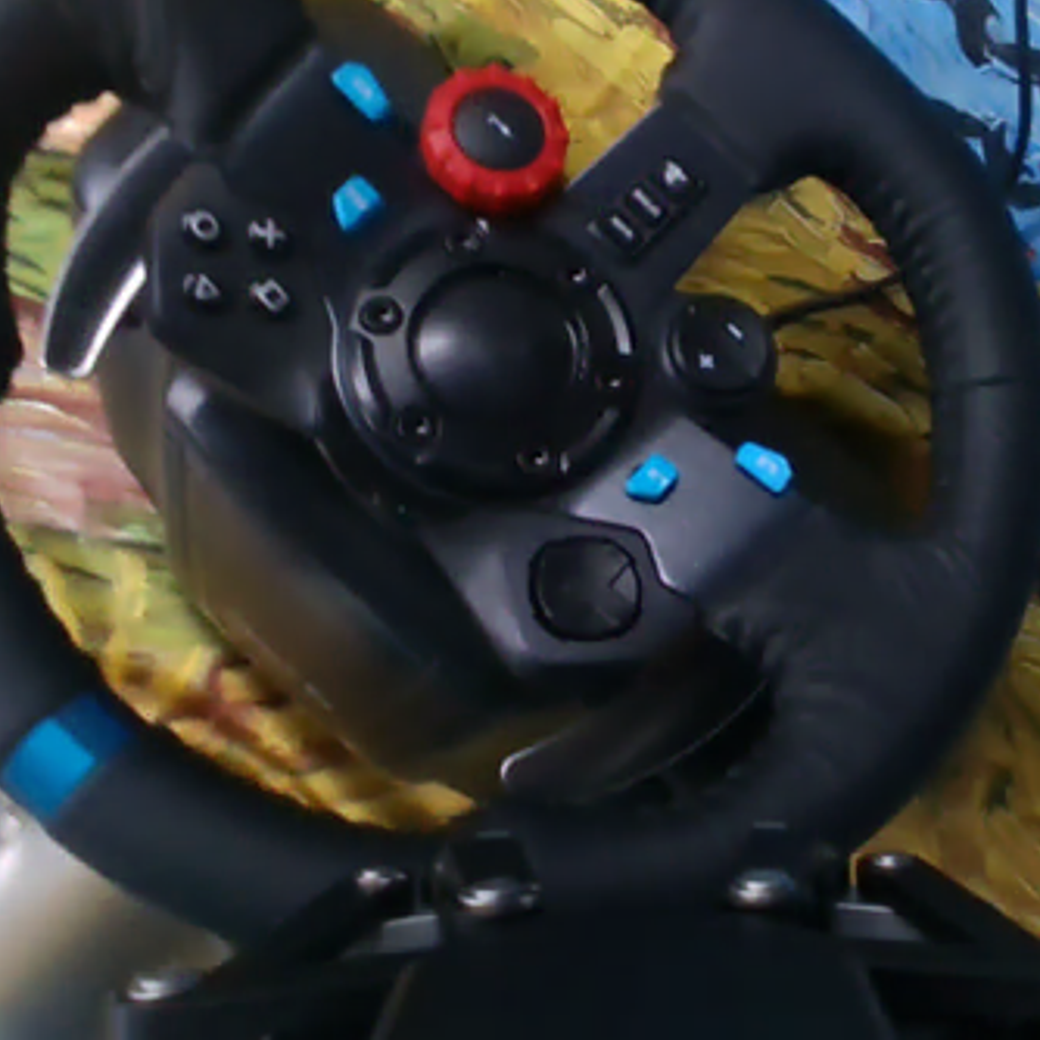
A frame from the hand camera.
If the steering wheel near (135, 7) were packed so it is in the same image column as the red knob near (496, 132), would that mean pushing it right? Yes
In a left-right mirrored copy of this photo, which side shows the steering wheel near (135, 7), right or left? Right
